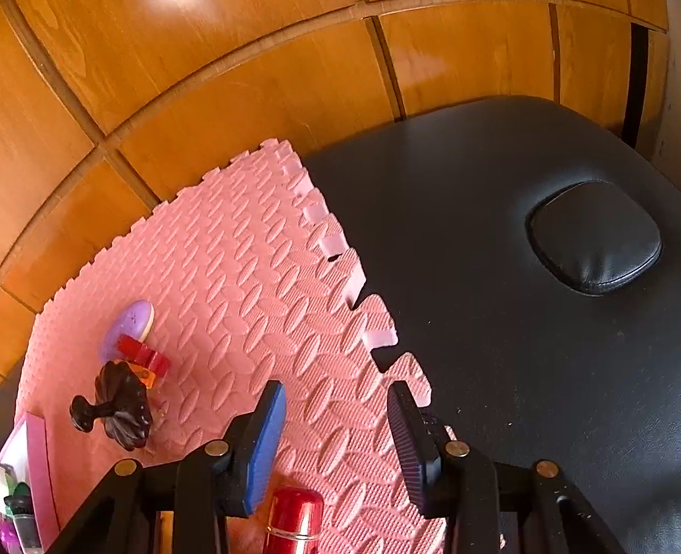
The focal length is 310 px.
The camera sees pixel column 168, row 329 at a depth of 24.1 centimeters.
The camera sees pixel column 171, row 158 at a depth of 36.7 centimeters.
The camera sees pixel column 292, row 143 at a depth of 41.8 centimeters.
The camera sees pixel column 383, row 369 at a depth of 16.9 centimeters.
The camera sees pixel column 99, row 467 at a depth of 17.4 centimeters.
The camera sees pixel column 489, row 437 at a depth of 14.0 centimeters.
